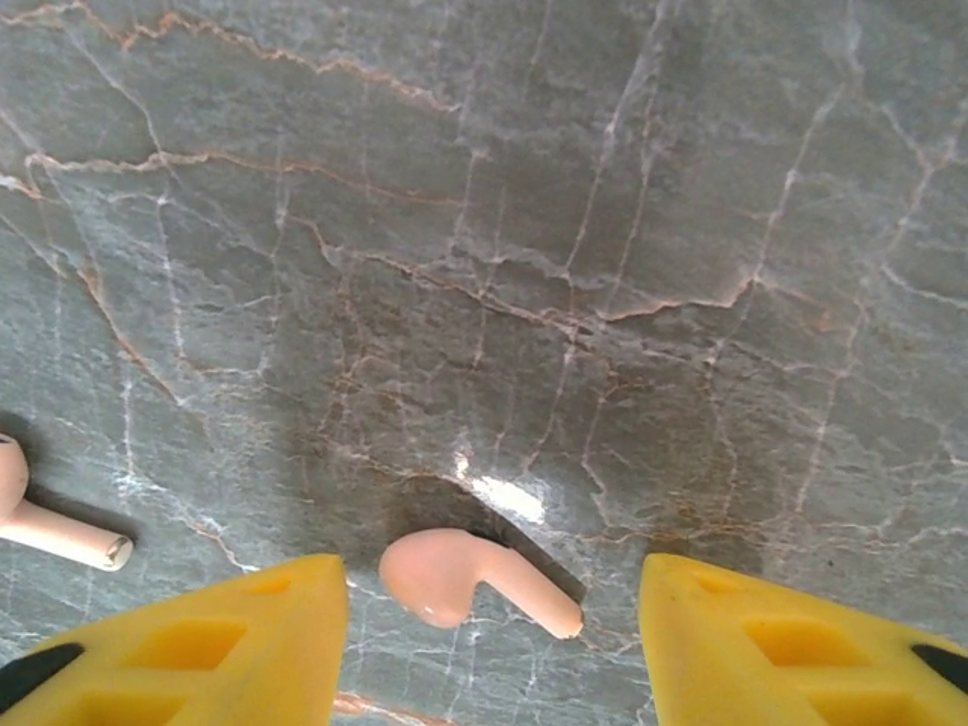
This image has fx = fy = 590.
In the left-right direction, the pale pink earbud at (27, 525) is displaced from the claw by 7.7 cm left.
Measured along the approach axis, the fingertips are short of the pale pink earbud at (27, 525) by 0.7 cm.
